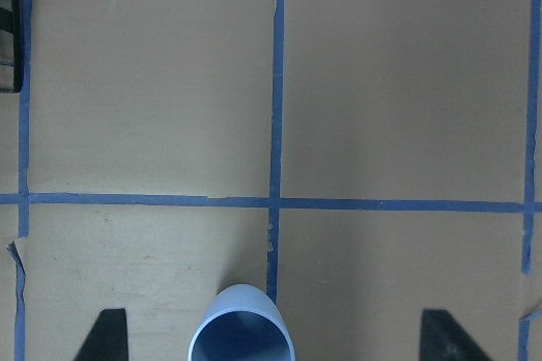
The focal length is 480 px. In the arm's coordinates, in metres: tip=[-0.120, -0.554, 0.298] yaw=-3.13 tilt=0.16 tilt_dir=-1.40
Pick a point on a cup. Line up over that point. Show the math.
Cup: pixel (240, 349)
Where the gripper would land: (257, 222)
Gap right in the image ≈ -0.018 m
Gap up in the image ≈ -0.114 m
Image right, in the arm's axes = (cos(yaw), sin(yaw)) = (cos(-3.13), sin(-3.13)) = (-1.000, -0.012)
Image up, in the arm's axes = (-sin(yaw), cos(yaw)) = (0.012, -1.000)
Move = gap right × image right + gap up × image up = -0.018 × (-1.000, -0.012) + (-0.114) × (0.012, -1.000) = (0.017, 0.114) m
New position = tip + move = (-0.120, -0.554) + (0.017, 0.114) = (-0.103, -0.440) m
Distance to move = √(0.017² + 0.114²) = 0.115 m
Lined up to begin with (within 0.02 m)? 0.115 ≥ 0.02, so no
